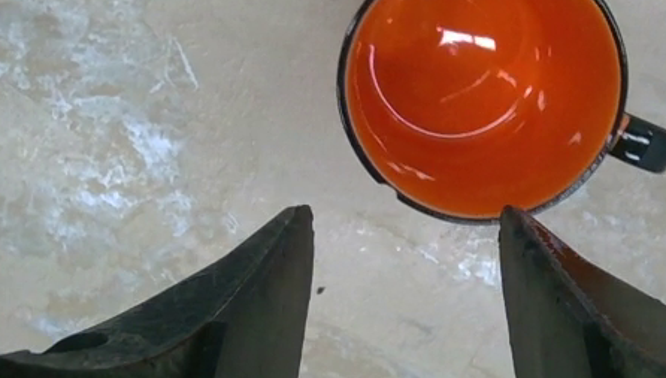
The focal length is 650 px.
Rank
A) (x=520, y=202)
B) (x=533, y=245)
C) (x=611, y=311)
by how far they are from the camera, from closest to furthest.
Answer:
(x=611, y=311) → (x=533, y=245) → (x=520, y=202)

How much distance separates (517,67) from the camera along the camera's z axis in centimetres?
26.6

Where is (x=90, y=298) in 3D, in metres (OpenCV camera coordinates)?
(-0.110, 0.049, 0.316)

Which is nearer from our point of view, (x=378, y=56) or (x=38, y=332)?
(x=378, y=56)

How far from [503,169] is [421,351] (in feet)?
0.39

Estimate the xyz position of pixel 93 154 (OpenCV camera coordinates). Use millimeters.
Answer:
(-103, -16, 294)

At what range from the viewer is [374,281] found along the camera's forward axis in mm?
307

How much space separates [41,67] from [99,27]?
31 mm

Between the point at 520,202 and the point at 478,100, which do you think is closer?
the point at 520,202

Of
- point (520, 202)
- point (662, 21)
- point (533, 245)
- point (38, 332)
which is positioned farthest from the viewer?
point (38, 332)

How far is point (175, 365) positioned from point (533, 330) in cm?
6.7

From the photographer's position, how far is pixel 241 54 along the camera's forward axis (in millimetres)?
277

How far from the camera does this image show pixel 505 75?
0.885ft

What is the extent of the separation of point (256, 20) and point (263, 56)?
0.60 inches

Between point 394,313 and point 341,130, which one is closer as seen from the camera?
point 341,130

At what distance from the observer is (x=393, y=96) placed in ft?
0.92

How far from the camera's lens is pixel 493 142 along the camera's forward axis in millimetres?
268

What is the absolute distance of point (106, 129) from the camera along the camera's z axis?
290mm

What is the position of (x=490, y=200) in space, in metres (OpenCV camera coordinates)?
(0.052, 0.004, 0.211)

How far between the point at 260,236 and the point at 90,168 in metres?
0.20

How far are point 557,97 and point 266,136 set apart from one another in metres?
0.12

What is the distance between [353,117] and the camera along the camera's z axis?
200 millimetres

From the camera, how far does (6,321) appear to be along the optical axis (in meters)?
0.32
